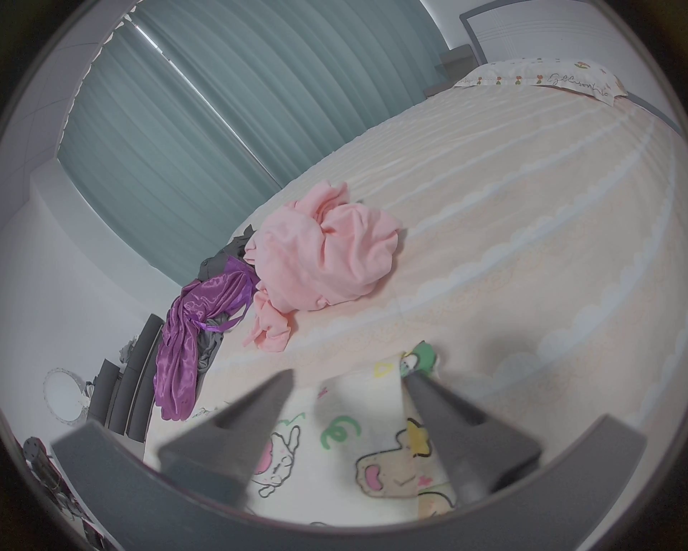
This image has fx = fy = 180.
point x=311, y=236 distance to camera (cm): 16.1
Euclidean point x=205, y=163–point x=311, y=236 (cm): 156.3
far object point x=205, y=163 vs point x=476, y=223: point x=205, y=163
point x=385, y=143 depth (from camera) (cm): 48.4
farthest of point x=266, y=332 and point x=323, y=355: point x=266, y=332
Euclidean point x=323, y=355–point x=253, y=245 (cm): 18.7
